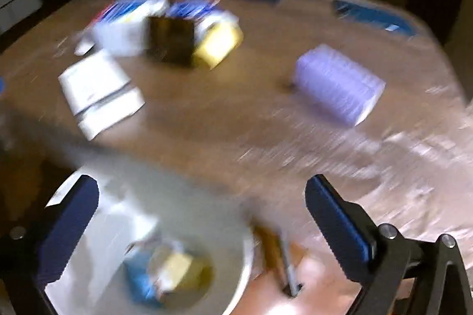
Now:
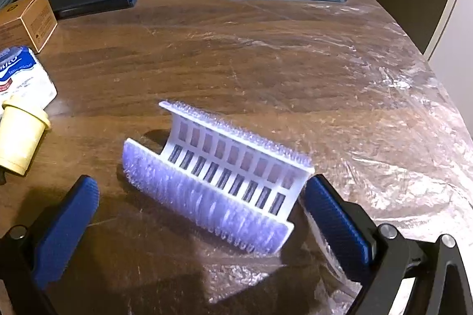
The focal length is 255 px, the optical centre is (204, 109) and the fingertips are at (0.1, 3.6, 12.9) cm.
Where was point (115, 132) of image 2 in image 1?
[274, 63]
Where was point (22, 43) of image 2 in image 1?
out of view
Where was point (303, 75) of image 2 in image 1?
[378, 69]
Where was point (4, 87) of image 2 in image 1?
[203, 18]
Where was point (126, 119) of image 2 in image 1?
[282, 59]
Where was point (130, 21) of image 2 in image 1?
[276, 12]
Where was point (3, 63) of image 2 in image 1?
[197, 5]
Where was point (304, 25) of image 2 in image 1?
[383, 45]
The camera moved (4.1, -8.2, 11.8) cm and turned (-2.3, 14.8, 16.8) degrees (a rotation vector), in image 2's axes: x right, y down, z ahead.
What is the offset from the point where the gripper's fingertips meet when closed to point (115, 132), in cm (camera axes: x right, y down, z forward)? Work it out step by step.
In image 1: (274, 63)
Lens distortion: small
Corrected for the turn = (274, 63) rotated by (2.3, -14.8, -16.8) degrees = (190, 45)
Disparity in y = 45 - 132 = -87 px
Pixels from centre = 45 - 109 = -64 px
Depth = (focal length * move down - pixels from centre * move ahead) / disparity = (255 * (-8.2) - (-64) * 11.8) / (-87) = (-2091 - (-755.2)) / (-87) = -1335.8 / (-87) = 15.4 cm
Right of the camera ~ -5.7 cm
Down from the camera ~ 1.5 cm
From the fingertips = (right, down, depth) - fingertips = (-5.7, 1.5, 15.4) - (0.1, 3.6, 12.9) = (-5.8, -2.1, 2.5) cm
Between the fingers? no
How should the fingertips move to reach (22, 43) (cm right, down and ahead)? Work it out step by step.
In image 1: out of view, so can't triangulate
Depth ~ 20.0 cm
Right of the camera ~ -18.2 cm
Down from the camera ~ -6.6 cm
From the fingertips = (right, down, depth) - fingertips = (-18.2, -6.6, 20.0) - (0.1, 3.6, 12.9) = (-18.3, -10.2, 7.1) cm
Between the fingers? no
